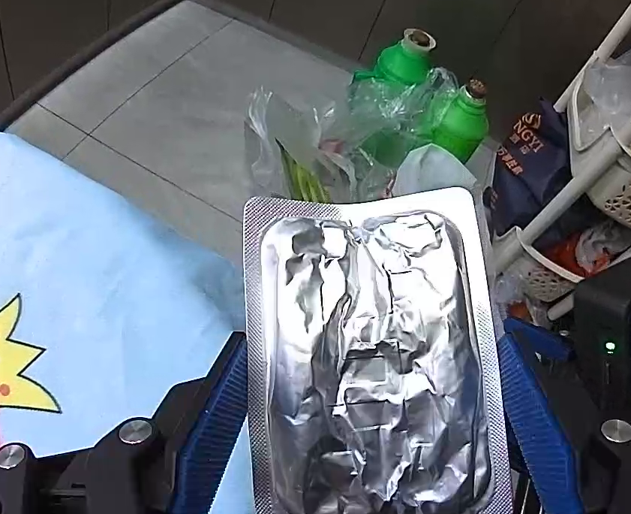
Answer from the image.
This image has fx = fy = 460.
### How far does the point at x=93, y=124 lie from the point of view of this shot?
That's 956 millimetres.

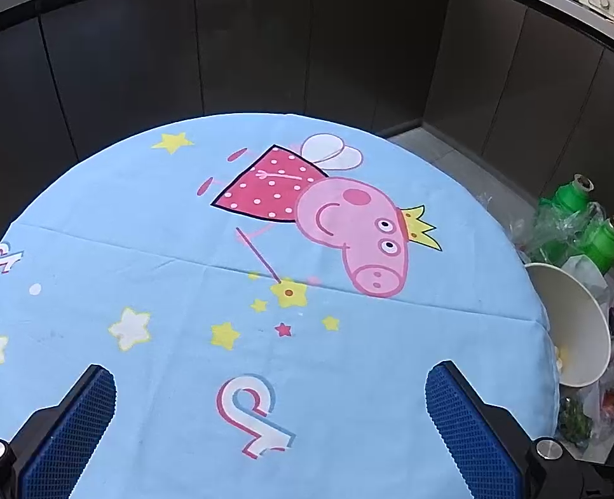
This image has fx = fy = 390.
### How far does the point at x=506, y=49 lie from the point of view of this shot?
That's 1138 millimetres.

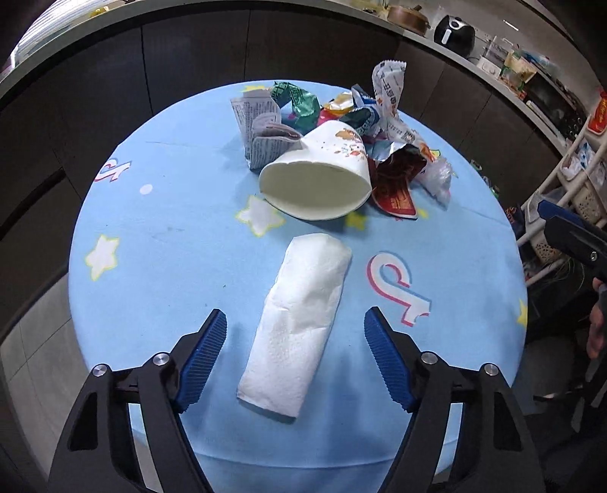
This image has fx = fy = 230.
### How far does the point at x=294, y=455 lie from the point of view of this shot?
That's 96 millimetres.

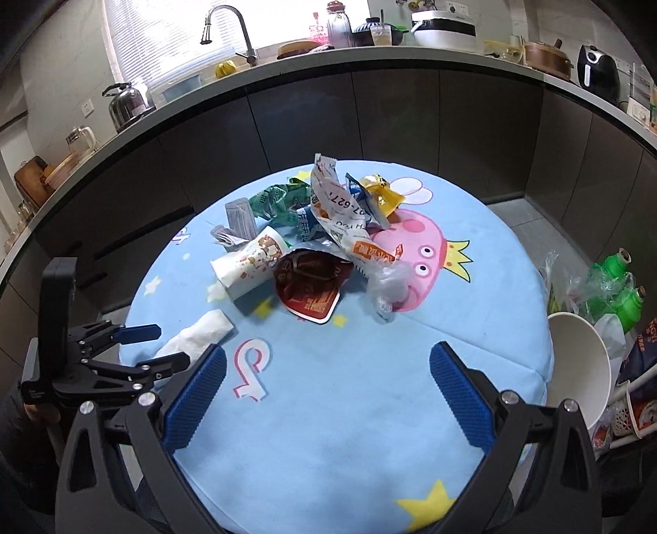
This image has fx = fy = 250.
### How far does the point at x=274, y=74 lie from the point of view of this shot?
That's 575 millimetres.

